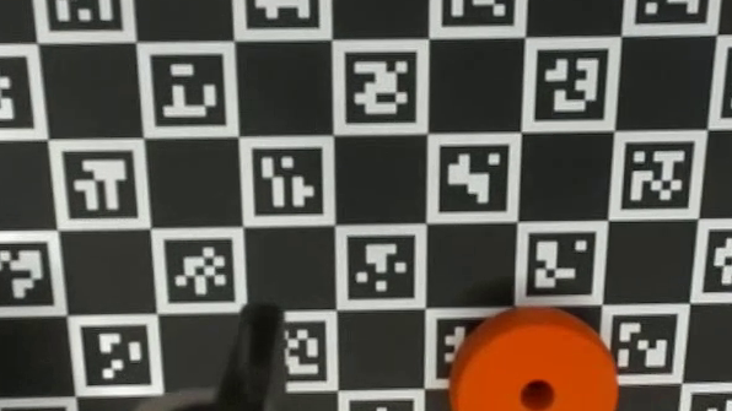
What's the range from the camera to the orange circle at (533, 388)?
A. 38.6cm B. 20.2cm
B
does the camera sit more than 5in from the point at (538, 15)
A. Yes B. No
A
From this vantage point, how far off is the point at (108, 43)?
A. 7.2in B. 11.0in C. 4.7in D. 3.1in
A
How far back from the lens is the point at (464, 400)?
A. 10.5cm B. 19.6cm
B
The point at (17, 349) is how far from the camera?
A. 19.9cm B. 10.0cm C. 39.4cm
A
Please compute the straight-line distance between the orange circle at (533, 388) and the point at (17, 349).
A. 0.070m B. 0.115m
B
